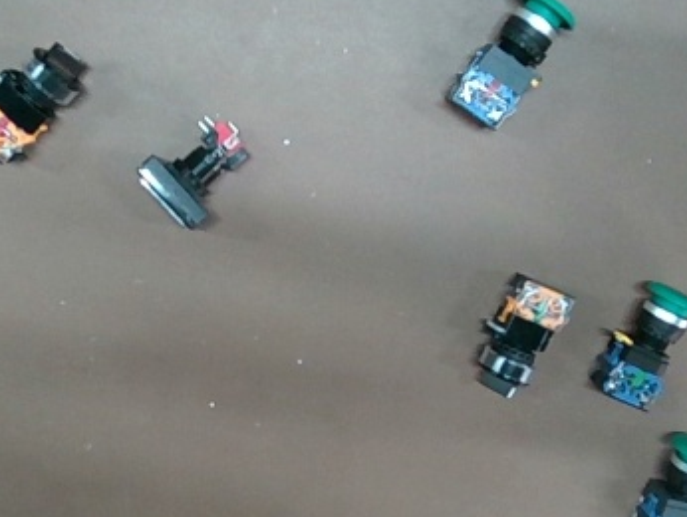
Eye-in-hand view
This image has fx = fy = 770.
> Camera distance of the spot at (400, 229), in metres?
0.505 metres
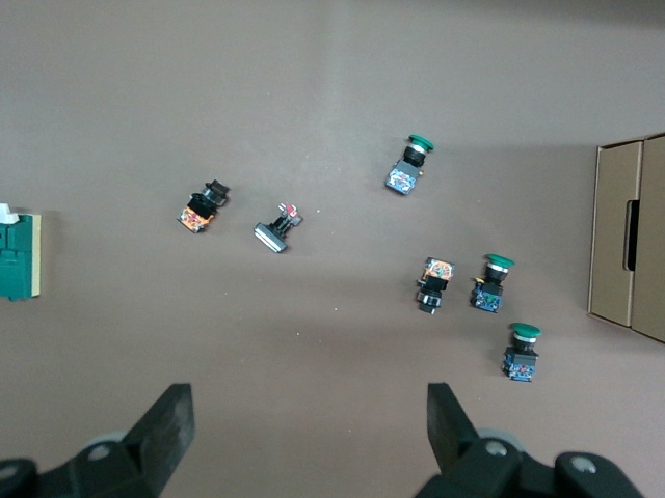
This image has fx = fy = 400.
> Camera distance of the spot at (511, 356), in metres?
0.575 metres
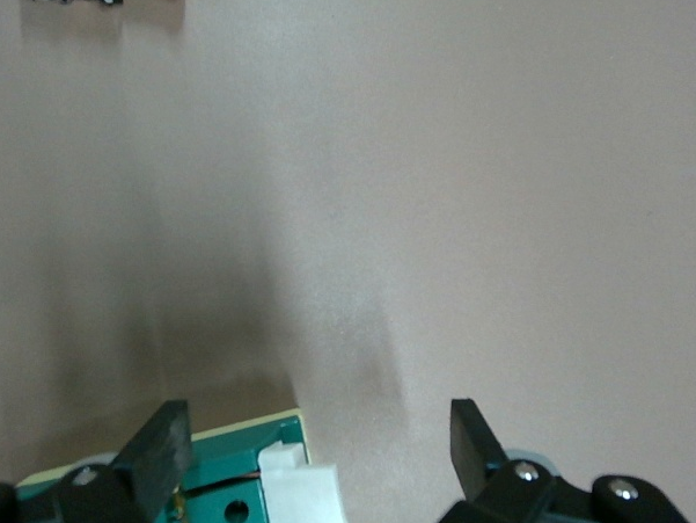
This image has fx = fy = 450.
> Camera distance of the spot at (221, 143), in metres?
0.225 metres
